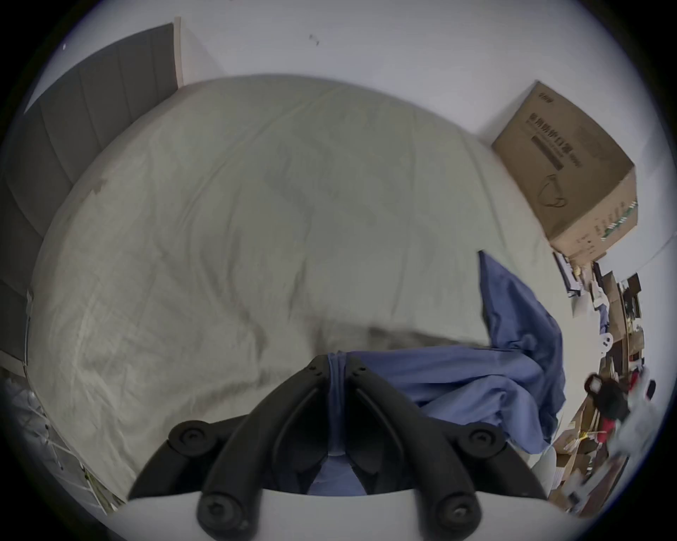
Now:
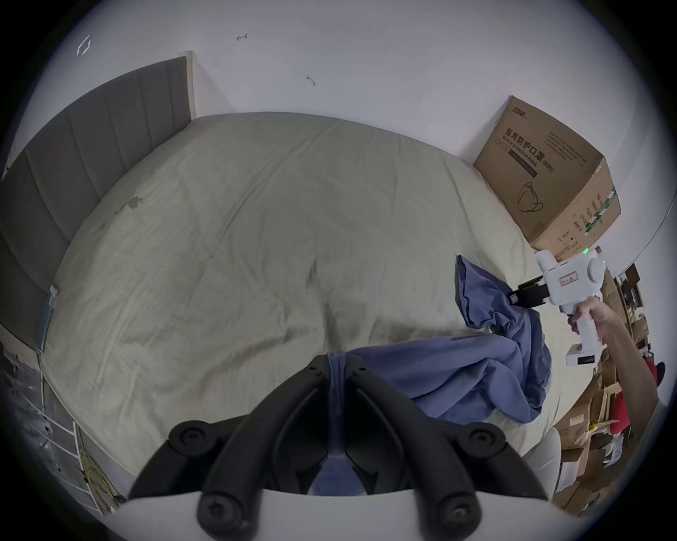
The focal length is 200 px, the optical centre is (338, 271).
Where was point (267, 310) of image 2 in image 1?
[234, 339]
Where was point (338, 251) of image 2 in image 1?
[338, 247]
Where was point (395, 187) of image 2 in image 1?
[413, 161]
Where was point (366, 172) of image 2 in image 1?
[377, 140]
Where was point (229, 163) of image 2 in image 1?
[206, 128]
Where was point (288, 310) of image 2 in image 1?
[263, 339]
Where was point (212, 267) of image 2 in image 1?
[164, 271]
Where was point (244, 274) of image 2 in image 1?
[203, 282]
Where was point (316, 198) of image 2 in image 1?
[311, 168]
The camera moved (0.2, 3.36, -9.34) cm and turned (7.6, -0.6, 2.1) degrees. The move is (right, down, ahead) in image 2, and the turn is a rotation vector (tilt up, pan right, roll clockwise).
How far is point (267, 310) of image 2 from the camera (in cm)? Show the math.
In image 1: (234, 339)
Lens distortion: too large to triangulate
Estimated depth ~ 23.8 cm
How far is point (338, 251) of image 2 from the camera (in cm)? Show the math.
In image 1: (338, 247)
Lens distortion: small
Without the rotation = (338, 247) rotated by (-7.6, 0.6, -2.1) degrees = (340, 274)
Disparity in y = 274 - 251 = 23 px
Pixels from centre = 274 - 271 = 3 px
Depth = (focal length * move down - pixels from centre * move ahead) / disparity = (200 * 3.36 - 3 * (-9.34)) / 23 = (672 - (-28.02)) / 23 = 700.02 / 23 = 30.4 cm
